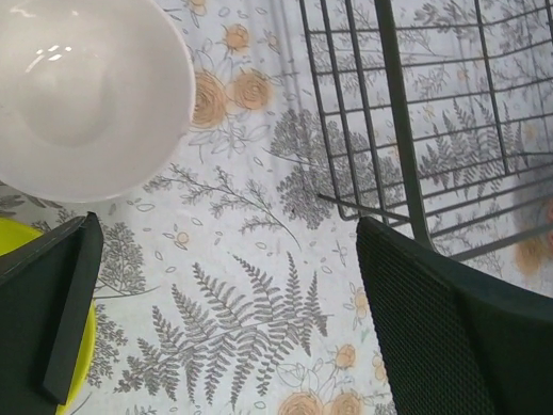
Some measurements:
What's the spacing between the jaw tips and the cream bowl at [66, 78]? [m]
Around 0.172 metres, I'd say.
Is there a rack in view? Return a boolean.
true
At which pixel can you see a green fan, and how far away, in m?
This image doesn't seem to have a green fan in it.
